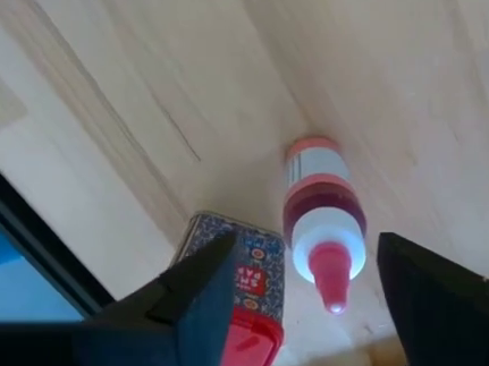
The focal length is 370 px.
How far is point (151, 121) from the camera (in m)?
0.216
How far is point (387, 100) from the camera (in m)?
0.205
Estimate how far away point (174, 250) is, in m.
0.254
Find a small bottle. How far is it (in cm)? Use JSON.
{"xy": [326, 222], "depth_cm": 13.5}
